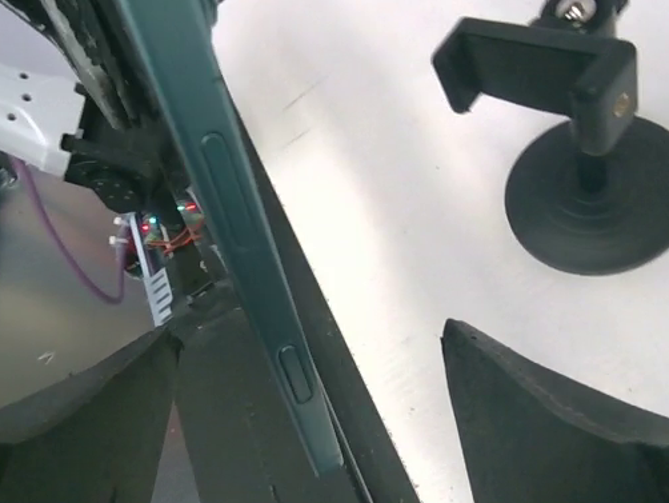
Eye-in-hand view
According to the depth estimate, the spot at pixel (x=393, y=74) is 464 mm from the camera.
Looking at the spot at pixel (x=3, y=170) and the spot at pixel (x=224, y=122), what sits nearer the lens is the spot at pixel (x=224, y=122).
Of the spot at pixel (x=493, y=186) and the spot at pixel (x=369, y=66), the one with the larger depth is the spot at pixel (x=369, y=66).
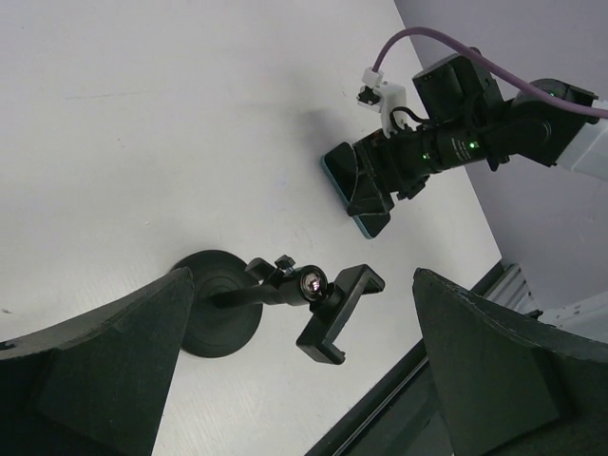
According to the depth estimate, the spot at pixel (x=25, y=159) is 326 mm from the camera.
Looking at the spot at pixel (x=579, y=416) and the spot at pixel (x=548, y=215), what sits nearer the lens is the spot at pixel (x=579, y=416).
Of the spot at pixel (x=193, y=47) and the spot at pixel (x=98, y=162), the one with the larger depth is the spot at pixel (x=193, y=47).
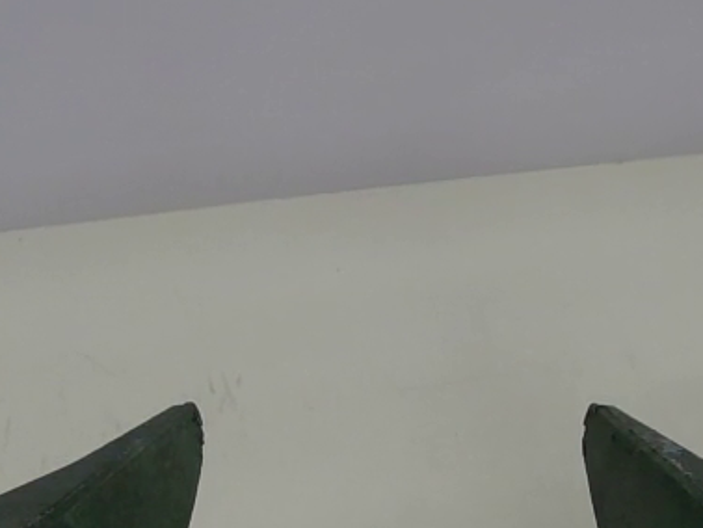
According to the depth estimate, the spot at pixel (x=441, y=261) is 649 mm from the camera.
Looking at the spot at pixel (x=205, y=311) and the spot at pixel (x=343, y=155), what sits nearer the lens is the spot at pixel (x=205, y=311).
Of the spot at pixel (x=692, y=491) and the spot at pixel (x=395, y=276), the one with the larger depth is the spot at pixel (x=395, y=276).
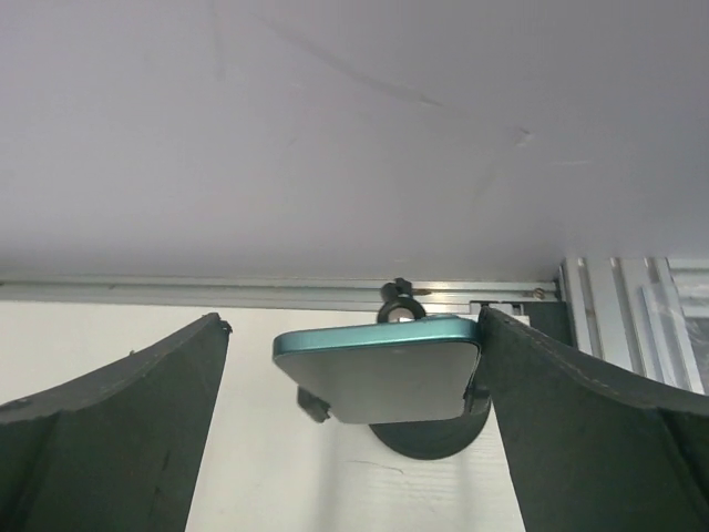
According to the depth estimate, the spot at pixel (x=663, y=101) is 241 mm from the camera.
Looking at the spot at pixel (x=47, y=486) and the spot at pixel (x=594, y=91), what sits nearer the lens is the spot at pixel (x=47, y=486).
